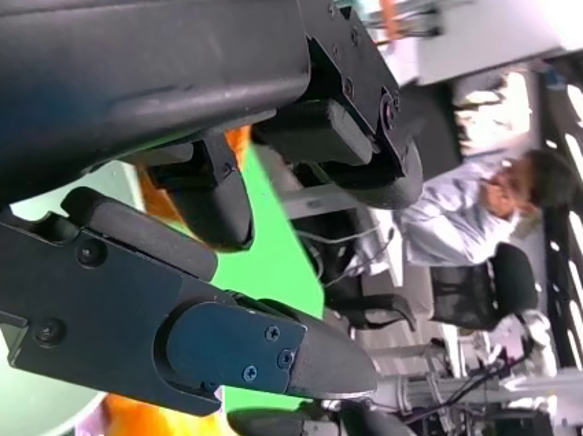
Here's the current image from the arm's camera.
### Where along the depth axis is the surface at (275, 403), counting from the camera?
about 67.4 centimeters

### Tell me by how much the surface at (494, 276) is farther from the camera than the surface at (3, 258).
about 214.5 centimeters

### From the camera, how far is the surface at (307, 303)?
about 85.4 centimeters

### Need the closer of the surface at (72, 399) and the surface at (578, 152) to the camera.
the surface at (72, 399)

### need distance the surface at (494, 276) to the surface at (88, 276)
about 232.7 centimeters

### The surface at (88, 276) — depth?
about 9.2 centimeters

